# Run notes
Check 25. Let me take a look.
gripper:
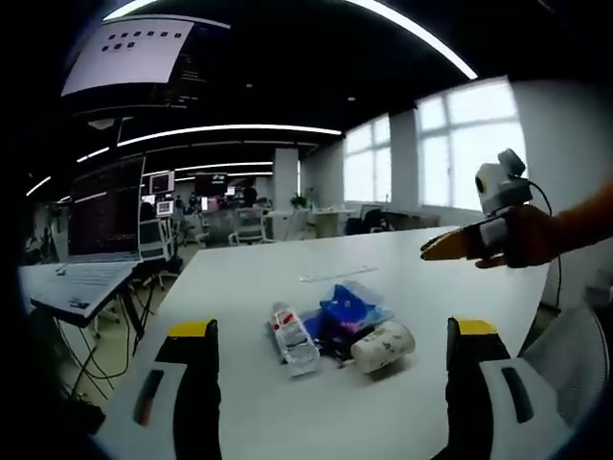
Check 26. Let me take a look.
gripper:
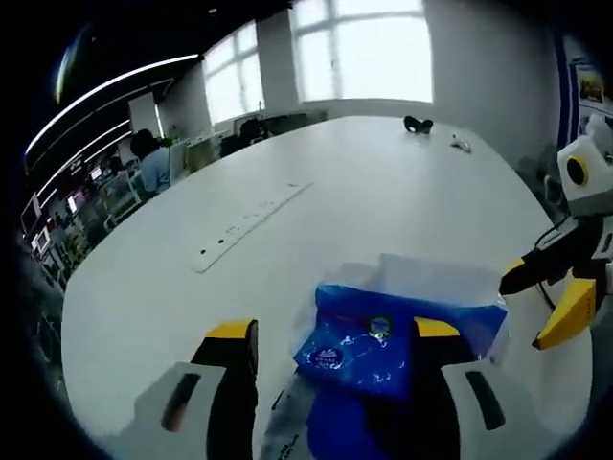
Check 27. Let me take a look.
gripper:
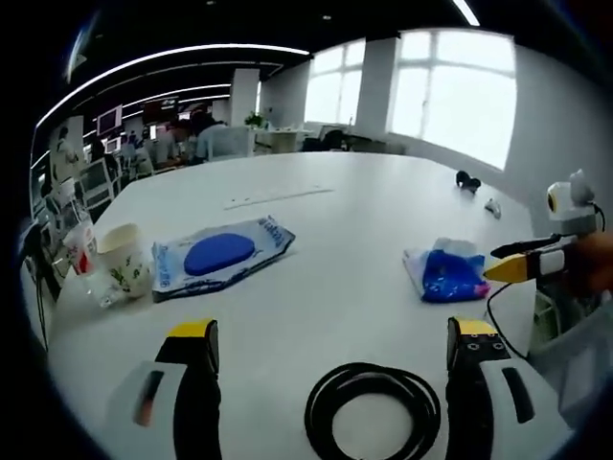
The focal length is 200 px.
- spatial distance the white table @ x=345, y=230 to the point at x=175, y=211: 15.6 inches
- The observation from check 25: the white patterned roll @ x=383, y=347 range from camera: 10.0 inches
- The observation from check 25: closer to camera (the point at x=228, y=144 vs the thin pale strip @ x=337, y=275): The thin pale strip @ x=337, y=275
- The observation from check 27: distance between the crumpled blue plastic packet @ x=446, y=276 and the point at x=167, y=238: 18.9 inches
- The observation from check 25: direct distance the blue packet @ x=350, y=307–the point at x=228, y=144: 231.0 inches
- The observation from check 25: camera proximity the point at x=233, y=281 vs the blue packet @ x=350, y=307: The blue packet @ x=350, y=307
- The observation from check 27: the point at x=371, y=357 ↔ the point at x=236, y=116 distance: 232.6 inches
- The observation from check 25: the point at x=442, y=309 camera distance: 16.6 inches
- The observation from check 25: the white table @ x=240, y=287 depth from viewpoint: 22.4 inches
